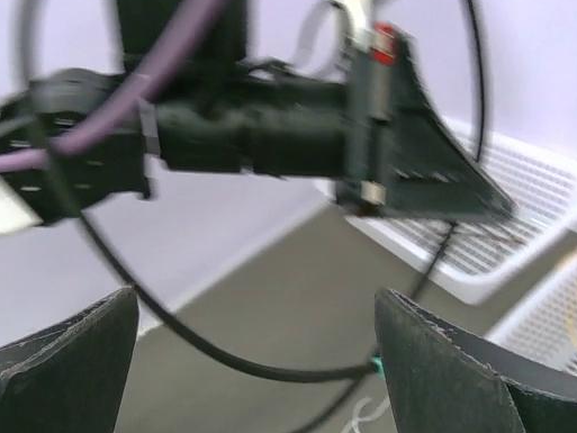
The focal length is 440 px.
- excess range of the surface at column 43, row 45 relative to the surface at column 449, row 412: 0.452 metres
- the surface at column 449, row 412 distance from the surface at column 349, row 282: 0.615 metres
- the surface at column 515, row 238 distance from lens: 0.673 metres
- measured distance the surface at column 43, row 45 to the surface at column 515, row 238: 0.704 metres
- depth at the surface at column 376, row 190: 0.230 metres
- depth order the surface at column 206, row 315 vs the surface at column 151, row 126 - farther: the surface at column 206, row 315
- line length the surface at column 206, row 315 to the surface at column 151, row 126: 0.541 metres
